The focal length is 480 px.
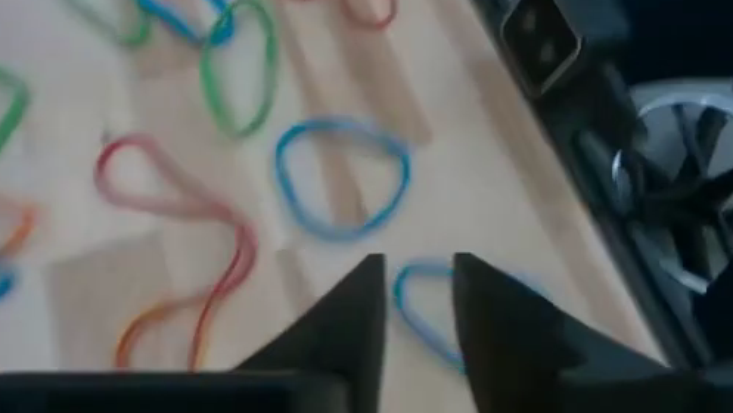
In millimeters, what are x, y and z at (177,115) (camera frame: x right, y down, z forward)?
(-88, -43, 224)

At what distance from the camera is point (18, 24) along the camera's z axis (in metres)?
0.234

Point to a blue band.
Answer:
(341,177)

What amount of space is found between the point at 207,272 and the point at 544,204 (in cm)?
15.5

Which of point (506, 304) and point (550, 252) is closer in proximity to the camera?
point (506, 304)

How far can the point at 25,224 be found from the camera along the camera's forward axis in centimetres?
20.3

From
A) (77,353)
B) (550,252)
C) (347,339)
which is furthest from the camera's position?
(550,252)

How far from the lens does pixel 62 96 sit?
22.3cm

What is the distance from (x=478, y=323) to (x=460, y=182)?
0.479ft

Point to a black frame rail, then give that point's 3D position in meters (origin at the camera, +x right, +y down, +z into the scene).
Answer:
(592, 173), at (0.111, -0.016, 0.231)

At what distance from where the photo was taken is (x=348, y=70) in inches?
9.42

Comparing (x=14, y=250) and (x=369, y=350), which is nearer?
(x=369, y=350)

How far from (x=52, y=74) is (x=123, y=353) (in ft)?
0.447

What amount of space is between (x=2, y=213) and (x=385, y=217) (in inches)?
6.41

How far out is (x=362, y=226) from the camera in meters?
0.214

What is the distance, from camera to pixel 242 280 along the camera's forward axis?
20.3cm

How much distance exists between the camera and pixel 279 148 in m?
0.223

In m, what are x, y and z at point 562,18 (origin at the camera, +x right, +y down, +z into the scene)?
(0.084, -0.080, 0.198)

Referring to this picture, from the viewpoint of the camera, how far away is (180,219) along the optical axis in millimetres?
209
